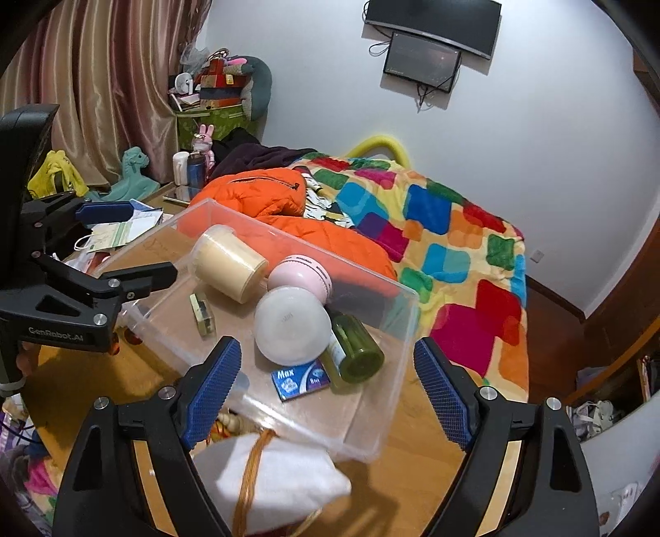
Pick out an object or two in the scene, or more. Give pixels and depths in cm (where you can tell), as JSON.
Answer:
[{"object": "blue packet", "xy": [300, 379], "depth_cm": 21.0}, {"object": "desk", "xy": [416, 417], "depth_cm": 21.6}, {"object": "clear bin", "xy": [371, 434]}]

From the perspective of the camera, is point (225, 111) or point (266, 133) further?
point (266, 133)

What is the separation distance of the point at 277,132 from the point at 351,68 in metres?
0.732

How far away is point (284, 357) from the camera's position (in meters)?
0.205

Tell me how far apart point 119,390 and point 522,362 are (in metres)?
0.677

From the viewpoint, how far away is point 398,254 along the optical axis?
637 millimetres

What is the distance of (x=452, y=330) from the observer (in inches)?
18.33

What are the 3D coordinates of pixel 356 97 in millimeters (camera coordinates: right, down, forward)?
(197, -1103, 1307)

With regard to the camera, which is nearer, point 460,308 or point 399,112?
point 460,308

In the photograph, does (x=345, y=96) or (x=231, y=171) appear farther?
(x=345, y=96)

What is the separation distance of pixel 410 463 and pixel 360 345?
12.9 centimetres

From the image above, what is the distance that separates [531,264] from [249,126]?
229.5 cm

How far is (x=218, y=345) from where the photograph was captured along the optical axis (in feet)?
0.333

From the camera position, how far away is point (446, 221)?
664 millimetres

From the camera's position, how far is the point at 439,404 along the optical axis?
0.081 meters

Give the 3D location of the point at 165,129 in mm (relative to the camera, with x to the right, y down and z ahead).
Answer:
(-1136, -1028, 1332)

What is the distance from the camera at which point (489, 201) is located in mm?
1356

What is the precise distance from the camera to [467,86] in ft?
3.225
